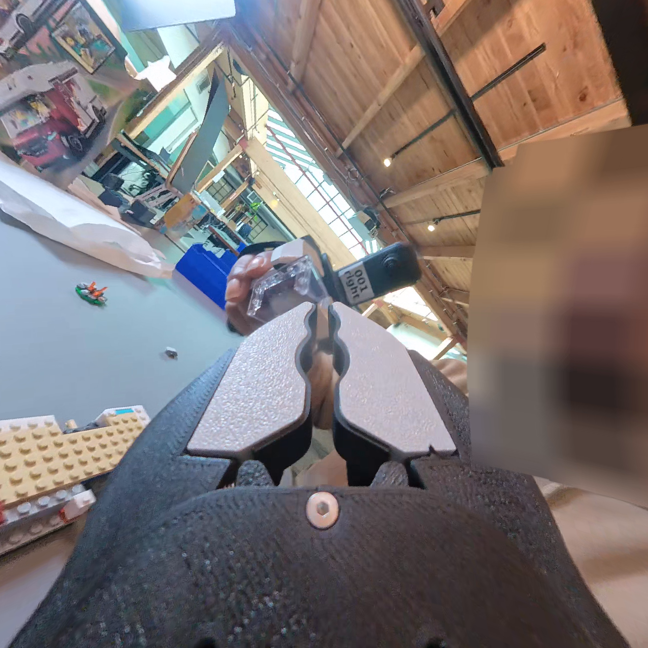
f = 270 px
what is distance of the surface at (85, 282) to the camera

About 35.2cm

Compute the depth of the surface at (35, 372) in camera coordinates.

About 21.0cm

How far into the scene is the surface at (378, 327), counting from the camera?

About 10.7cm

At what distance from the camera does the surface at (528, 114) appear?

About 235.6cm

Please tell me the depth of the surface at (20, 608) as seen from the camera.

About 12.2cm

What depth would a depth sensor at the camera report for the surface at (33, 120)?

About 41.6cm

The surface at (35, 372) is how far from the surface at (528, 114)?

About 346.6cm

